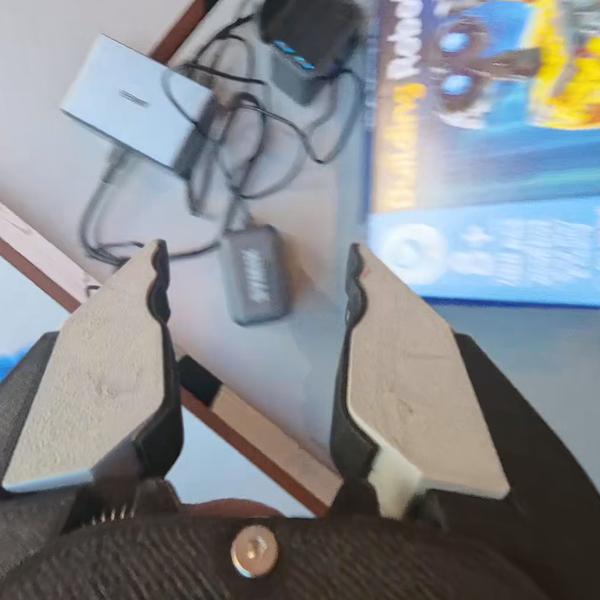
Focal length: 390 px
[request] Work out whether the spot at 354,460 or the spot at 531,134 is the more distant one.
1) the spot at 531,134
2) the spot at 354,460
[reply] 1
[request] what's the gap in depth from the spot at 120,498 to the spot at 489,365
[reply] 2.3 cm.
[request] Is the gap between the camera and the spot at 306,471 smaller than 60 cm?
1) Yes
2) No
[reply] 1
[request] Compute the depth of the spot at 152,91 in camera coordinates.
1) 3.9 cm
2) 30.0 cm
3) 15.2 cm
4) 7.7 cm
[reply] 2
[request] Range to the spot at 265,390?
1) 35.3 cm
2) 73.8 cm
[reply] 1
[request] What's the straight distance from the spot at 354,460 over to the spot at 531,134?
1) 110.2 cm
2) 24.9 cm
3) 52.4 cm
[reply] 2
